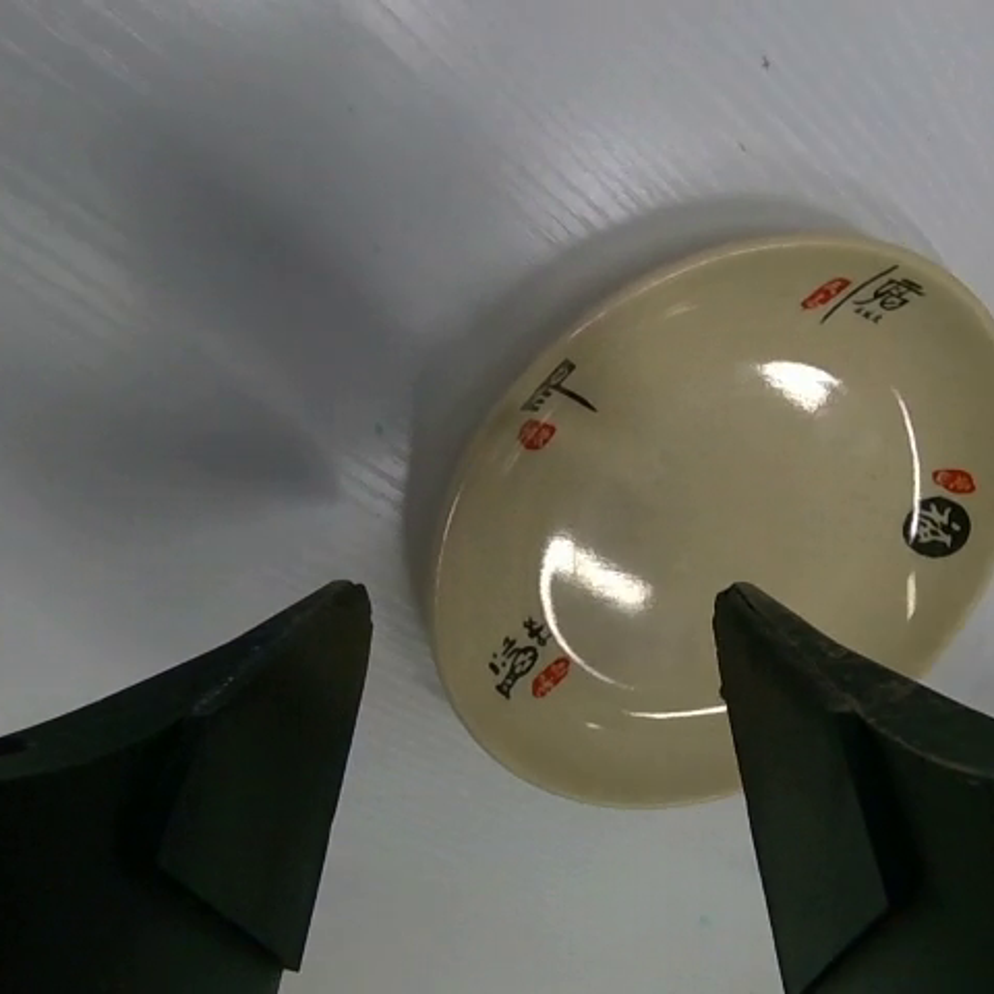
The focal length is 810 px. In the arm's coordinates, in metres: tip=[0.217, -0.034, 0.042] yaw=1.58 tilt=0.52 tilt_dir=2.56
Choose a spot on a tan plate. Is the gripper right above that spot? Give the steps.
Tan plate: at (785, 415)
Going straight down, the gripper lands at: (506, 531)
Gap right in the image ~ 0.069 m
Gap up in the image ~ 0.016 m
Image right, in the arm's axes = (cos(yaw), sin(yaw)) = (cos(1.58), sin(1.58)) = (-0.009, 1.000)
Image up, in the arm's axes = (-sin(yaw), cos(yaw)) = (-1.000, -0.009)
Move = gap right * image right + gap up * image up = 0.069 * (-0.009, 1.000) + 0.016 * (-1.000, -0.009) = (-0.017, 0.069) m
Goal = tip + move = (0.217, -0.034) + (-0.017, 0.069) = (0.200, 0.035) m
Distance to move = sqrt((-0.017)**2 + 0.069**2) = 0.071 m
Lined up (within 0.02 m)? 0.071 >= 0.02, so no
